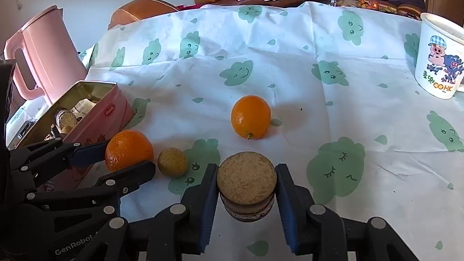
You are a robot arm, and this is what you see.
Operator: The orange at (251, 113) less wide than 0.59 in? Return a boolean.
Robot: False
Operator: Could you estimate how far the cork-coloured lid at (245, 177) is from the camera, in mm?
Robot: Approximately 107 mm.
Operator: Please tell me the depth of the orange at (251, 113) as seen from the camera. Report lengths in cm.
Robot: It's roughly 17.4 cm from the lens.
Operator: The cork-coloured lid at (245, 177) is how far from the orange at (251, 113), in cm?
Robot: Around 7.6 cm.
